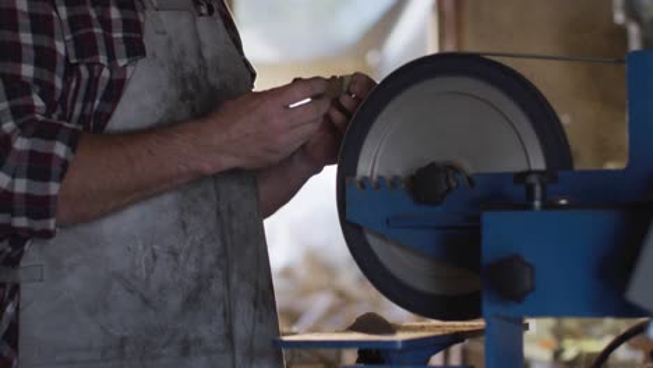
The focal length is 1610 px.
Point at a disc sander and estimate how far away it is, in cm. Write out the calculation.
Pixel: (441, 131)
Opposite edges: (385, 296), (486, 59)
Span in pixels = sqrt((486 - 385)^2 + (296 - 59)^2) = 258 px
Real span: about 29.0 cm
Depth = focal length * real span / span in pixels = 1610 * 29.0 / 258 = 181.0 cm
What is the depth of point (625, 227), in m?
1.58
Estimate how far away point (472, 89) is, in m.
1.81
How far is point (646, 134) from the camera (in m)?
1.67
